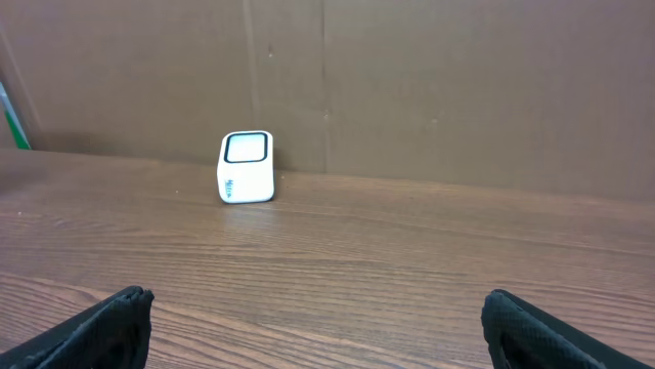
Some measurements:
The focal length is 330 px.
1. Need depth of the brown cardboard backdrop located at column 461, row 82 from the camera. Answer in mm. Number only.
532
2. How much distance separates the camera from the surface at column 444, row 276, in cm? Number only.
38.2
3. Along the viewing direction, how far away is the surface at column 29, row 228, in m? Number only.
0.494
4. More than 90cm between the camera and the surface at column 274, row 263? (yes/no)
no
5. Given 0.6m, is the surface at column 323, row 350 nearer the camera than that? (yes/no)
yes
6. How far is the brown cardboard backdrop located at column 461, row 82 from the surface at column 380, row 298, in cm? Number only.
37.3
